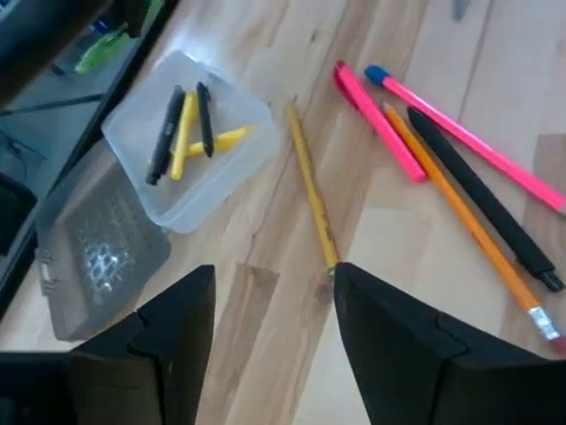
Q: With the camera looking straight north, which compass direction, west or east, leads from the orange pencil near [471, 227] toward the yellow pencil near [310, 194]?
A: west
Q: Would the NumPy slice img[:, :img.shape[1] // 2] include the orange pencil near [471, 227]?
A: no
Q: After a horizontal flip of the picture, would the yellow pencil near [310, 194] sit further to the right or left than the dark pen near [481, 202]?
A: right
